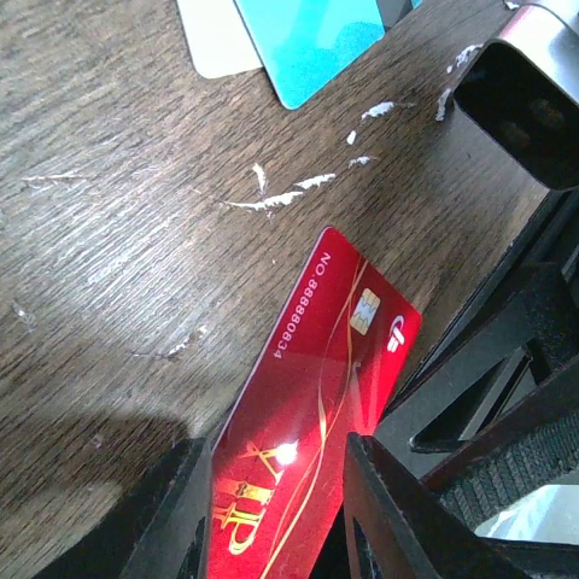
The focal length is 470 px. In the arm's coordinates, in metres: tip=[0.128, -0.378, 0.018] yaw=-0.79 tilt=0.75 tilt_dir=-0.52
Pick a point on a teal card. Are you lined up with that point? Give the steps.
Teal card: at (306, 29)
Spot straight below the gripper: (240, 441)
Error right in the picture: about 0.017 m
Error up in the picture: about 0.084 m
Picture right, in the arm's axes = (cos(yaw), sin(yaw)) = (cos(-0.79), sin(-0.79)) = (0.704, -0.710)
Picture up, in the arm's axes = (-sin(yaw), cos(yaw)) = (0.710, 0.704)
Move = error right * picture right + error up * picture up = 0.017 * (0.704, -0.710) + 0.084 * (0.710, 0.704) = (0.072, 0.047) m
Goal = tip + move = (0.128, -0.378) + (0.072, 0.047) = (0.200, -0.331) m
Length of the move = sqrt(0.072^2 + 0.047^2) = 0.086 m
Lined up (within 0.02 m)? 0.086 >= 0.02, so no
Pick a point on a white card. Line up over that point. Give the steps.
White card: at (216, 41)
Spot straight below the gripper: (240, 441)
Error right in the picture: about -0.003 m
Error up in the picture: about 0.079 m
Picture right, in the arm's axes = (cos(yaw), sin(yaw)) = (cos(-0.79), sin(-0.79)) = (0.704, -0.710)
Picture up, in the arm's axes = (-sin(yaw), cos(yaw)) = (0.710, 0.704)
Move = error right * picture right + error up * picture up = -0.003 * (0.704, -0.710) + 0.079 * (0.710, 0.704) = (0.054, 0.058) m
Goal = tip + move = (0.128, -0.378) + (0.054, 0.058) = (0.182, -0.320) m
Length of the move = sqrt(0.054^2 + 0.058^2) = 0.079 m
Lined up already (within 0.02 m)? 0.079 >= 0.02, so no
